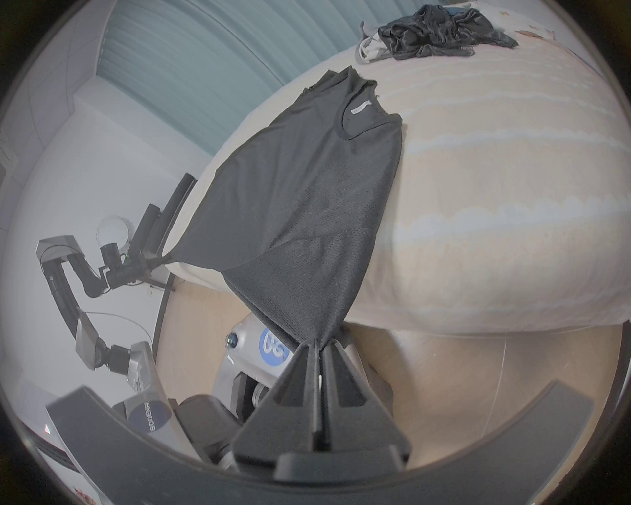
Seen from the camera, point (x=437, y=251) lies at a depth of 9.5 centimetres.
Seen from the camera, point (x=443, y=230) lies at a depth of 9.3 centimetres.
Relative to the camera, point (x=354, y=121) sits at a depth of 19.4 centimetres.
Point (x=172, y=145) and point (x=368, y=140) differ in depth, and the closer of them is point (x=368, y=140).
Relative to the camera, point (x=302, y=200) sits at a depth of 19.1 centimetres.
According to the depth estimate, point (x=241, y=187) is 32.7 centimetres from the camera.
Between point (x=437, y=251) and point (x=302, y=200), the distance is 14.6 centimetres.
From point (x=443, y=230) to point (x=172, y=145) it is 297.6 centimetres.
